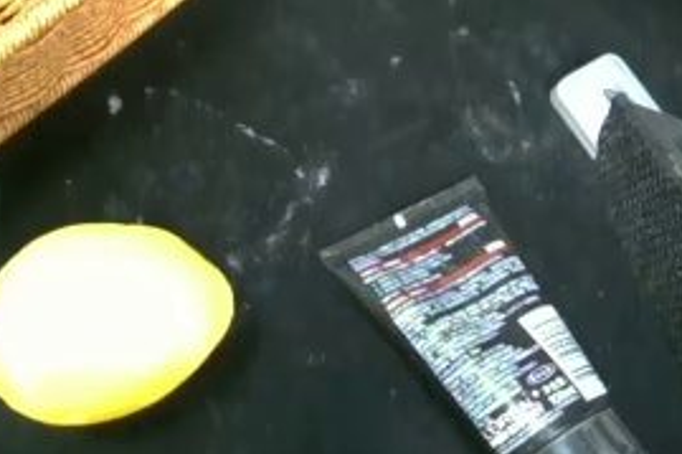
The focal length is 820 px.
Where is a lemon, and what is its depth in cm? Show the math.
Location: (107, 298)
Endpoints: (30, 418), (162, 231)
Size in the image = √((162 - 30)² + (418 - 231)²) = 229 px
Physical size ≈ 7.2 cm
Distance = focal length × physical size / size in the image = 820 × 7.2 / 229 = 25.8 cm
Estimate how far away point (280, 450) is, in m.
0.301
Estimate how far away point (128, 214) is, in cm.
32.4
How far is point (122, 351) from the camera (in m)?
0.256
